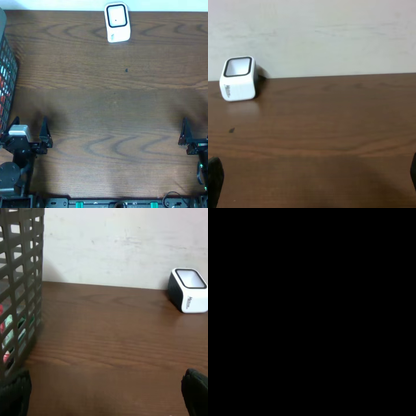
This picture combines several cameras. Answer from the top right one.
Measured sideways from the fingers, the position of the scanner at (238, 78) is 0.19 metres to the left.
The axial distance from the jaws to the scanner at (238, 78) is 0.39 metres.
